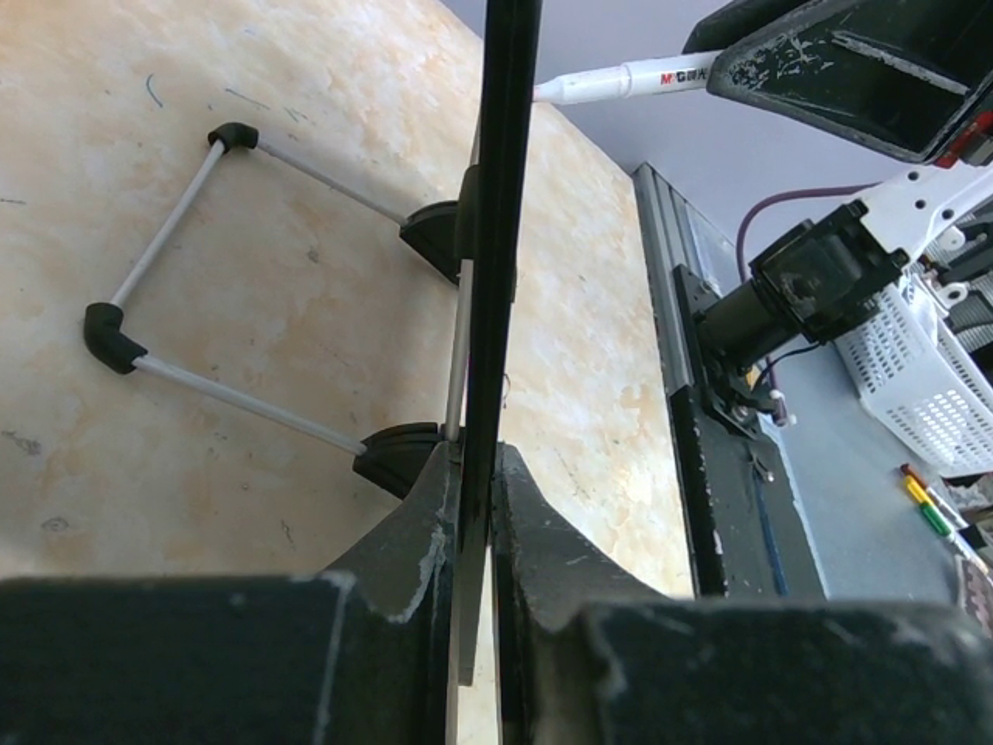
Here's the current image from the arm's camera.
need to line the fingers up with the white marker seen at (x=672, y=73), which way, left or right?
right

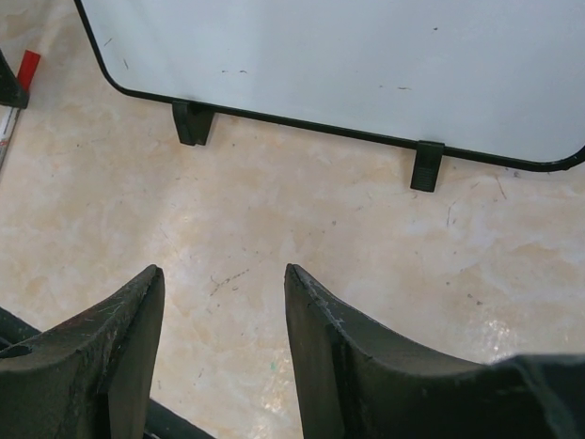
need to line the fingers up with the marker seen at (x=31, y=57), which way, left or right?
left

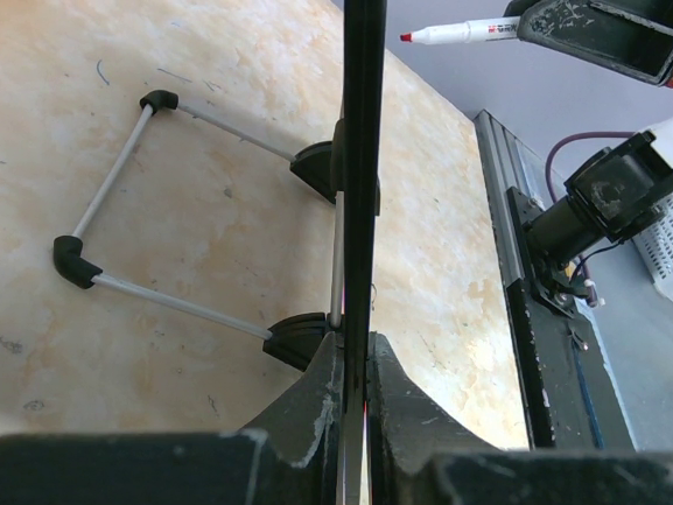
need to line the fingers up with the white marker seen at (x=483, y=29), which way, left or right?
right

